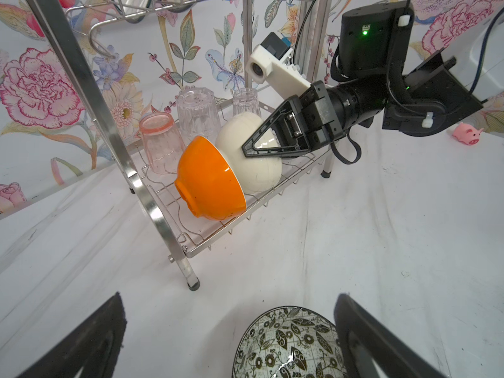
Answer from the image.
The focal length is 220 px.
Operator: What lateral and vertical jog brings the TCP onto the line toward the black-patterned bowl at (289, 349)?
[a] 0.07 metres to the right / 0.16 metres up
[b] 0.07 metres to the left / 0.16 metres up
[c] 0.07 metres to the left / 0.16 metres down
[d] 0.07 metres to the right / 0.16 metres down
Robot: d
Operator: What's the sideways correction so the jaws line up with the orange bowl at (208, 186)?
[a] 0.02 metres to the left
[b] 0.02 metres to the right
Robot: a
Operator: Robot, how far forward along the gripper's pointing direction is the orange bowl at (208, 186) from your fingertips?
[a] 0.08 metres
[b] 0.64 metres
[c] 0.16 metres
[d] 0.31 metres
Robot: c
